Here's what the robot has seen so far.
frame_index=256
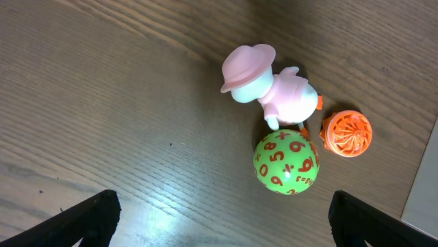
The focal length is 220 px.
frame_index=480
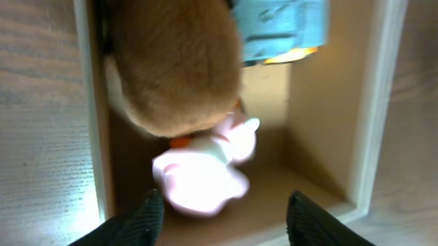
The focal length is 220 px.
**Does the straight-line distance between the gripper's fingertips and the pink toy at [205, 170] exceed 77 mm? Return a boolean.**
False

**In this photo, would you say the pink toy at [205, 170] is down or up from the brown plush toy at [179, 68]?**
down

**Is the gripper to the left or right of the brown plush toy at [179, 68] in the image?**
right

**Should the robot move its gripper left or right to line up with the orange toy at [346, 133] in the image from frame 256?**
right

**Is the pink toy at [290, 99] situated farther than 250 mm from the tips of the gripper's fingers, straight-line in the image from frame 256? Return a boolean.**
False

